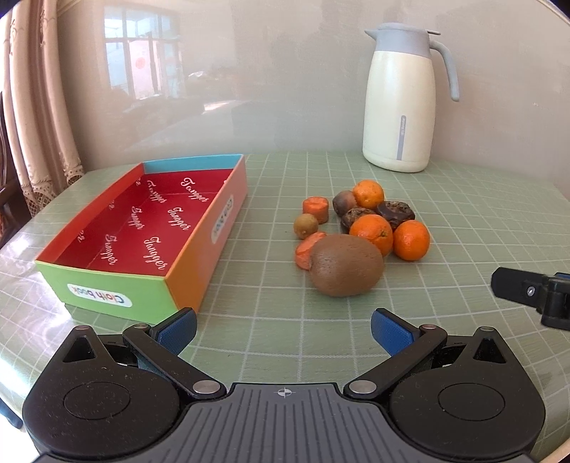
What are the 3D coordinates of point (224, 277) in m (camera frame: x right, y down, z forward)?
(-0.055, 0.029, 0.241)

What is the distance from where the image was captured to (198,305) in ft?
0.683

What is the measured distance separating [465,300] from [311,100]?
0.464 metres

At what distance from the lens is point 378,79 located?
35.7cm

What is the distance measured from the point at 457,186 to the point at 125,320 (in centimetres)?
50.5

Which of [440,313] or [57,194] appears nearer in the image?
[440,313]

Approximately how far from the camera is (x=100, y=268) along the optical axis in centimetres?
24.9

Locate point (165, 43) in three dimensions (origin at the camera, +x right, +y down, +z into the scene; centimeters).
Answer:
(-26.3, -44.6, 41.5)

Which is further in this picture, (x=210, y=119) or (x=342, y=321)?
(x=210, y=119)

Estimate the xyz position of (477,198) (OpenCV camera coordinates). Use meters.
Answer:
(0.320, -0.079, 0.349)

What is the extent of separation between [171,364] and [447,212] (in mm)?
371

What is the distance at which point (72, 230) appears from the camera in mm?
224

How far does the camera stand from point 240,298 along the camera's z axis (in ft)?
0.723

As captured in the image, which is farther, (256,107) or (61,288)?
(256,107)

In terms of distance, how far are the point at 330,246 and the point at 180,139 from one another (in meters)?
0.513

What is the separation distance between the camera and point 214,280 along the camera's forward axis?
23.8 centimetres

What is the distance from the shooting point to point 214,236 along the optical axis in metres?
0.243

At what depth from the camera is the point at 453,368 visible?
0.060 m

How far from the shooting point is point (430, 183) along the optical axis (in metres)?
0.391

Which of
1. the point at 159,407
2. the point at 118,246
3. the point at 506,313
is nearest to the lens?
the point at 159,407

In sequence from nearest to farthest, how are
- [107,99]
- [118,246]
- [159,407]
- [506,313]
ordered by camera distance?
[159,407]
[506,313]
[118,246]
[107,99]

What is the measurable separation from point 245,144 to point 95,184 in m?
0.355

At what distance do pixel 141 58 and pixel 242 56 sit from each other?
249 millimetres
